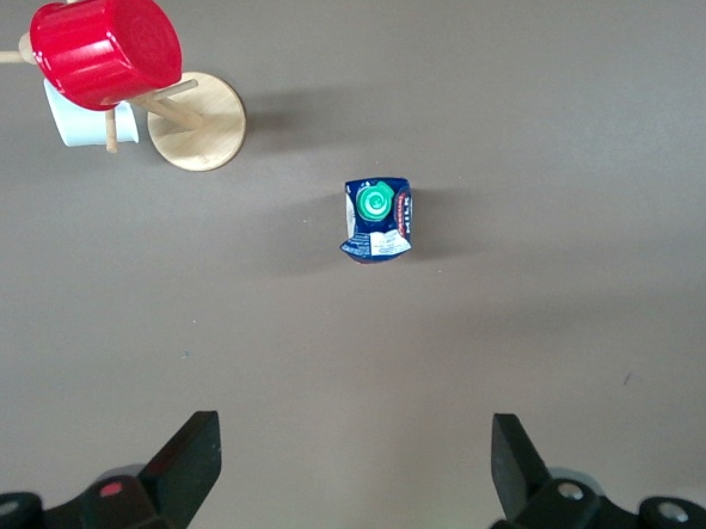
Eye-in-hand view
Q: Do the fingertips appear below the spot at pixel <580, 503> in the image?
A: no
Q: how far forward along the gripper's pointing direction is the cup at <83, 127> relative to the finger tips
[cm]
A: 29.4
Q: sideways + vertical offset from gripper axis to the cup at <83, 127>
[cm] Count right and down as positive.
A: -28.1, -17.2
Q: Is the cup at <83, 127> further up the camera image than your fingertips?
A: yes
